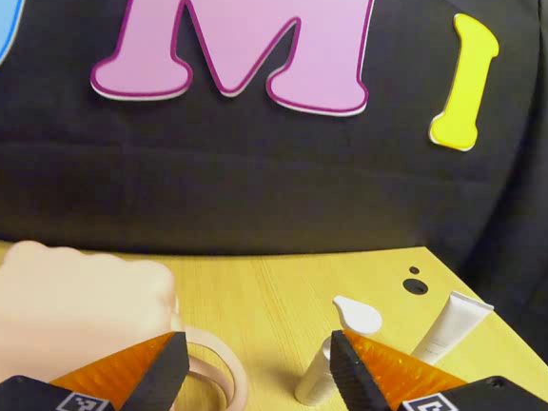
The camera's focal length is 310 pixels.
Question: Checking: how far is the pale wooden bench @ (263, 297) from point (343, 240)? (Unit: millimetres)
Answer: 232 mm.

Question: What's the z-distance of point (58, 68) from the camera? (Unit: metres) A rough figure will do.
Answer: 0.27 m.

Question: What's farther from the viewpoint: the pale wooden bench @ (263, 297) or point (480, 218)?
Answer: Point (480, 218).

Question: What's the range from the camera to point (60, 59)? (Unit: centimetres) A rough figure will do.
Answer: 27 cm.

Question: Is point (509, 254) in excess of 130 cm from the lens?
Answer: No.

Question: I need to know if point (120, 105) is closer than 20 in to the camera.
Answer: Yes.

